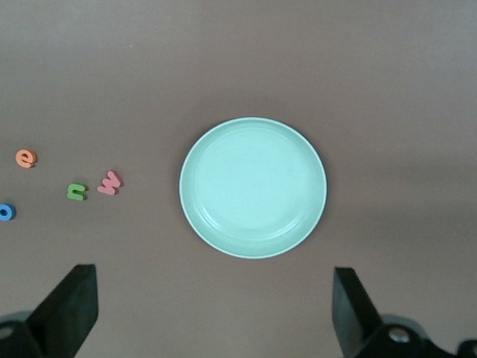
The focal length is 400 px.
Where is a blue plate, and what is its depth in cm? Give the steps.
Location: (253, 175)
Opposite edges: (179, 188), (326, 188)
Span in pixels = 326 - 179 = 147 px
Real span ≈ 19.8 cm
Distance from the camera = focal length · real span / span in pixels = 400 · 19.8 / 147 = 53.9 cm
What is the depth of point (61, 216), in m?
0.588
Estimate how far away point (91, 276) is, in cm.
14.4
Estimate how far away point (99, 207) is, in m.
0.582
